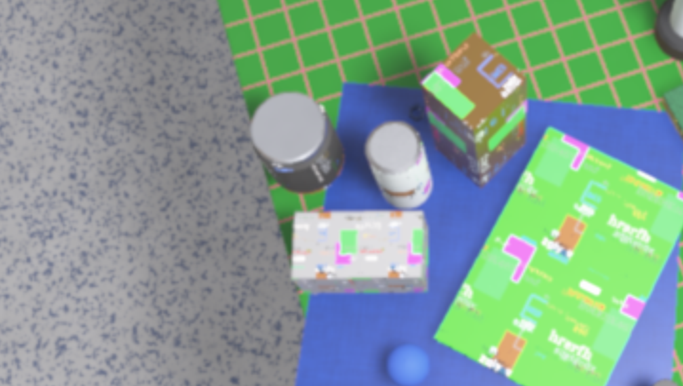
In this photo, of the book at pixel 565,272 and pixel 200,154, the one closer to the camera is the book at pixel 565,272.
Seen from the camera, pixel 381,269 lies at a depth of 1143 mm.
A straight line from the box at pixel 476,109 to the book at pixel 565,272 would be 226 mm long.
